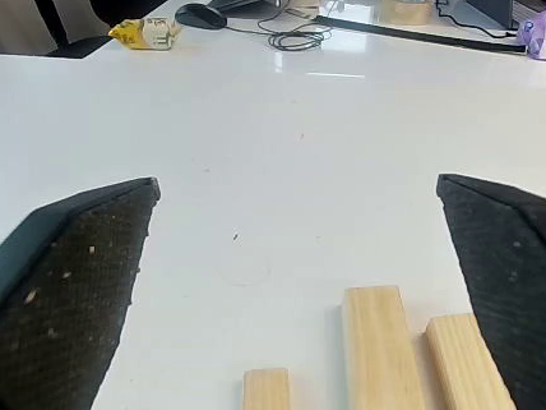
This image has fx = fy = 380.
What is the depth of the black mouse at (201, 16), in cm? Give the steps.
Physical size ≈ 9.7 cm
Endpoints: (177, 11), (226, 21)
Size in pixels = √((226 − 177)² + (21 − 11)²) = 50 px
Depth = focal length × physical size / size in pixels = 380 × 9.7 / 50 = 73.7 cm
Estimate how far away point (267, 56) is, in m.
0.614
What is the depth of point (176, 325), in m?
0.230
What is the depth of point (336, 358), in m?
0.220
